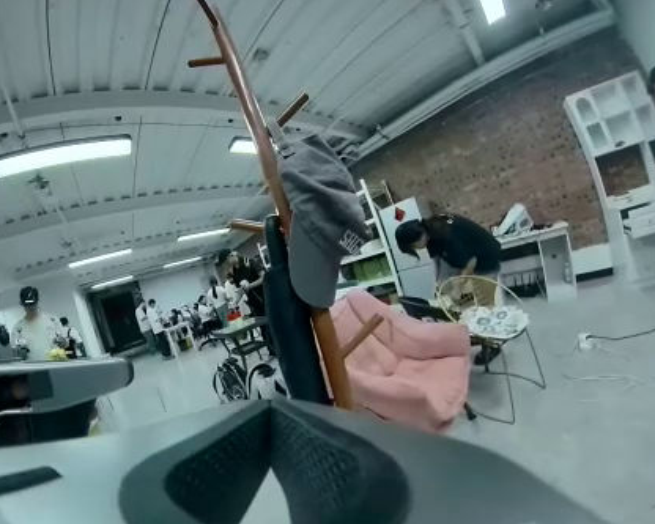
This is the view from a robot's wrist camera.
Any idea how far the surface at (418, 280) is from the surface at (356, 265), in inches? Roughly 41.8 inches.
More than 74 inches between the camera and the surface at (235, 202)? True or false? True.
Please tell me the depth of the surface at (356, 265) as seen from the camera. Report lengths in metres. Roughly 3.772 metres.
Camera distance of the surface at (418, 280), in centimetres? Roughly 297.2 centimetres.
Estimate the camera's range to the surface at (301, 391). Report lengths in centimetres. Roughly 34.7 centimetres.
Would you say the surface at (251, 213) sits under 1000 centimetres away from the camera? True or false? True.
